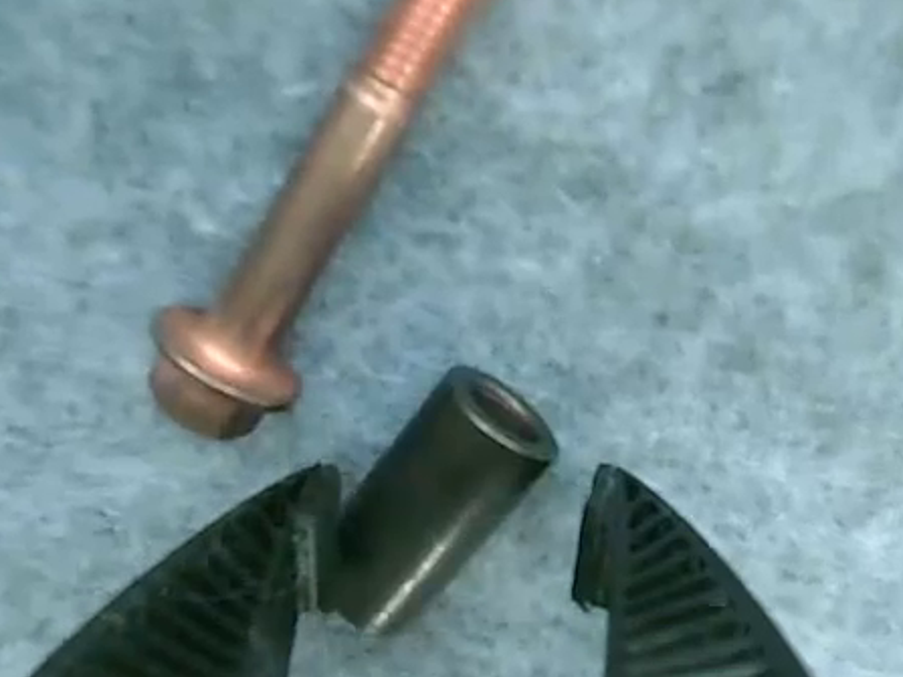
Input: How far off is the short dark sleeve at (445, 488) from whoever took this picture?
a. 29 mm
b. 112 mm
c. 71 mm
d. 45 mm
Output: b
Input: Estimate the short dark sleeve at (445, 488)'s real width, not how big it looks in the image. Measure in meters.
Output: 0.017 m
